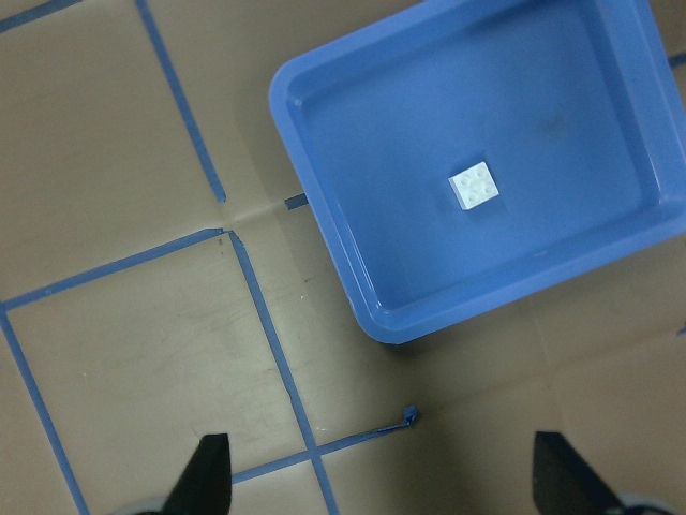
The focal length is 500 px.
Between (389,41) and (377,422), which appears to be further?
(377,422)

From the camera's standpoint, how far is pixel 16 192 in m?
0.468

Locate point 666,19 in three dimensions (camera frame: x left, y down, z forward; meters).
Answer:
(-0.293, -0.219, 0.452)

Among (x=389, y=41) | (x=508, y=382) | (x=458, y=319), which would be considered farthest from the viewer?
(x=508, y=382)

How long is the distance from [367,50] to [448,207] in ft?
0.520

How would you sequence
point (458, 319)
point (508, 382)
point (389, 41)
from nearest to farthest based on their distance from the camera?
point (389, 41)
point (458, 319)
point (508, 382)

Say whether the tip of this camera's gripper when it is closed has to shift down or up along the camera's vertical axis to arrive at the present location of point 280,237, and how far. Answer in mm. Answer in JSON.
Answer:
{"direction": "up", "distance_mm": 78}

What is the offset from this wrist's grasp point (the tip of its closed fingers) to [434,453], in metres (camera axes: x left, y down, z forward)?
(-0.077, 0.137, 0.339)

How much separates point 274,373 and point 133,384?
140mm

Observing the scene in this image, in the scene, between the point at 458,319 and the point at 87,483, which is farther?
the point at 87,483

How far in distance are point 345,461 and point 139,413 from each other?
21.1cm

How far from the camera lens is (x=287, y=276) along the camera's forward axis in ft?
1.571

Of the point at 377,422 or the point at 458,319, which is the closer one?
the point at 458,319

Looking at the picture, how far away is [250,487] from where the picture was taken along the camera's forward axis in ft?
1.650

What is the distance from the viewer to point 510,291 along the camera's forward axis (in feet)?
1.493

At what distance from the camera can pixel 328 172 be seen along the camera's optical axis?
466 mm

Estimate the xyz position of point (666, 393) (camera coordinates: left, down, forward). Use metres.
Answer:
(-0.319, 0.133, 0.493)

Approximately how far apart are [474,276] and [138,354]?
1.100ft

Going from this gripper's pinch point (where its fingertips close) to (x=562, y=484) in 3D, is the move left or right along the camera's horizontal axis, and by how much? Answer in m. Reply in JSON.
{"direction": "right", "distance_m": 0.042}

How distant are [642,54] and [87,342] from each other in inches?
22.75

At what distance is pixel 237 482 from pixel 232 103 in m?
0.372

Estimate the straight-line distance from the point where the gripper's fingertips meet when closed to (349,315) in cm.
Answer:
32.3

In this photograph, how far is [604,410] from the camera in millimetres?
495

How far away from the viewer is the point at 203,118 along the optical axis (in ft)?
1.515

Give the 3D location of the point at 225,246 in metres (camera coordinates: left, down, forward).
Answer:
(0.115, -0.013, 0.475)

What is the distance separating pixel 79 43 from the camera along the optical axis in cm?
45.3

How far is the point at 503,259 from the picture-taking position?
1.564 feet
